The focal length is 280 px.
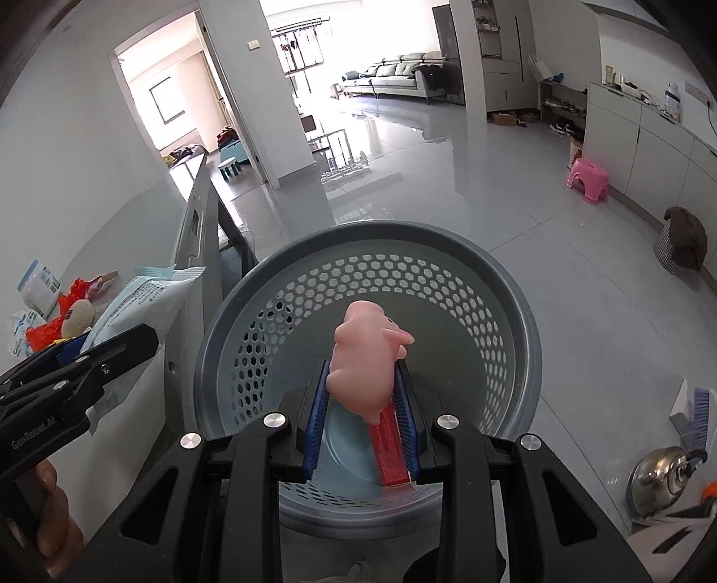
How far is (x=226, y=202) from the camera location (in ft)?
7.554

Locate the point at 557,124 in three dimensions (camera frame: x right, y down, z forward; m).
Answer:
(2.352, -2.157, 2.087)

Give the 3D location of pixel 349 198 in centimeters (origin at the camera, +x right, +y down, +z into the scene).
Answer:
(-6.9, -72.8, 177.2)

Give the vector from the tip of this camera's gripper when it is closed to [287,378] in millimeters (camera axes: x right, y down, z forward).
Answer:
(-85, 48, 178)

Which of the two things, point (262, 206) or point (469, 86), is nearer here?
point (262, 206)

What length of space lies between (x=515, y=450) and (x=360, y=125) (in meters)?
3.795

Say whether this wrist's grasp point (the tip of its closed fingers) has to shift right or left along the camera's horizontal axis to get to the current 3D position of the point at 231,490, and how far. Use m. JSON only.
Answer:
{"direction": "left", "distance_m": 0.031}

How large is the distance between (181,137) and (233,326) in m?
6.067

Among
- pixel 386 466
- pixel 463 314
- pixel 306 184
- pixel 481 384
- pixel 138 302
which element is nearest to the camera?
pixel 138 302

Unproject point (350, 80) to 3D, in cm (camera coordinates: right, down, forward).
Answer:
(-21.3, -495.7, 456.2)

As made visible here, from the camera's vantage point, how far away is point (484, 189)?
5.059 ft

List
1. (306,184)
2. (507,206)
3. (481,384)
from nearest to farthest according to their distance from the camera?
(481,384) → (507,206) → (306,184)

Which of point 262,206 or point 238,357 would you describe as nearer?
point 238,357

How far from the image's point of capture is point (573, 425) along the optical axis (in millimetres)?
657

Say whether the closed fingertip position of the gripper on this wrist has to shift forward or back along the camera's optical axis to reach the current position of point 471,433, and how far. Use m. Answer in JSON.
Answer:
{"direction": "back", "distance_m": 0.061}

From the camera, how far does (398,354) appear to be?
110mm

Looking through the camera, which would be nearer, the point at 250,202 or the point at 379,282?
the point at 379,282

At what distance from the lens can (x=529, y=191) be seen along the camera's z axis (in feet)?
4.779

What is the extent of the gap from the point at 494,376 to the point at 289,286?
0.706 ft

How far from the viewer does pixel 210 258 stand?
508 millimetres

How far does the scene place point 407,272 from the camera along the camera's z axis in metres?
0.282

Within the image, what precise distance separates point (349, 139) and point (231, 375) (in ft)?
10.343

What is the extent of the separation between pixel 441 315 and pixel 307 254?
0.153 meters

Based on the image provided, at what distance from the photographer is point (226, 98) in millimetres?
1639

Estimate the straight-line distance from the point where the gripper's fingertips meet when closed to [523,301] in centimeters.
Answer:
12.7

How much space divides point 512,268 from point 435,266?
1.075m

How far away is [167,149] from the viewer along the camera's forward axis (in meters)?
3.814
